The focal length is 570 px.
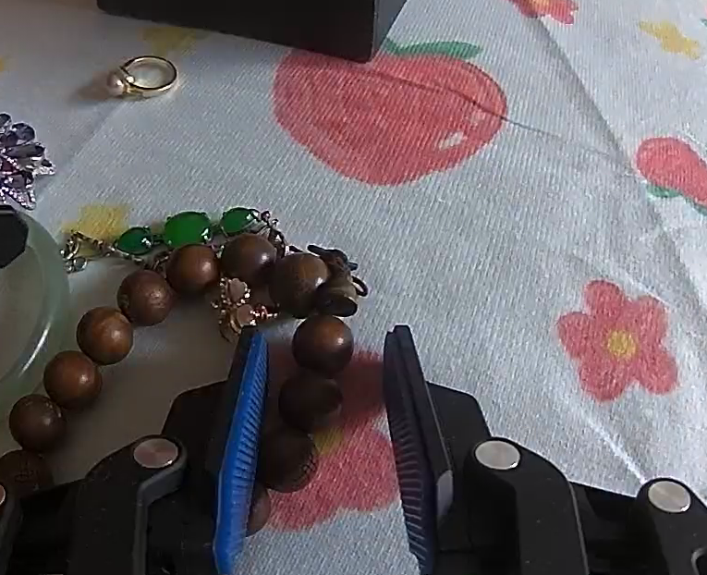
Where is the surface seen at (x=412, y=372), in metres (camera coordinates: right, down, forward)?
(0.011, 0.015, 0.102)

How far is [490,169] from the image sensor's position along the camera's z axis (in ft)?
0.548

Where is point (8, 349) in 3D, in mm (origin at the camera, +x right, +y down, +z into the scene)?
(-88, 19, 128)

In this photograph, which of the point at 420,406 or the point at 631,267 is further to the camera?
the point at 631,267

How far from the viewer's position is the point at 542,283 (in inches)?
5.76

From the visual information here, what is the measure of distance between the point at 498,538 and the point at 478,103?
149mm

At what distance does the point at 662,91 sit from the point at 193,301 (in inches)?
7.51

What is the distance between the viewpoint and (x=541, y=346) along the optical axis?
136mm

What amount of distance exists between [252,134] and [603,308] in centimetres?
11.6

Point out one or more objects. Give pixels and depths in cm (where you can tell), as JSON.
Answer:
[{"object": "round table", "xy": [607, 157], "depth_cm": 17.2}, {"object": "brown wooden bead bracelet", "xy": [145, 314]}, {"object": "gold pearl ring", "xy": [142, 79]}, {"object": "green-stone bracelet", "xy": [182, 231]}]

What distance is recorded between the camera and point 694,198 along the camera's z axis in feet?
0.540

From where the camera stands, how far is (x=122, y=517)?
6.6 cm

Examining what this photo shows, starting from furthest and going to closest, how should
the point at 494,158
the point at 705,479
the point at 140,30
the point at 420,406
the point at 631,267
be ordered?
the point at 140,30
the point at 494,158
the point at 631,267
the point at 705,479
the point at 420,406

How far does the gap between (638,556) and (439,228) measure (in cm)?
10.4

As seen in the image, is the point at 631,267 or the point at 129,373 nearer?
the point at 129,373

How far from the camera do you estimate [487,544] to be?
0.236ft

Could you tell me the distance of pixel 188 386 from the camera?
0.127m

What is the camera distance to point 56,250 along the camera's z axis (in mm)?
143
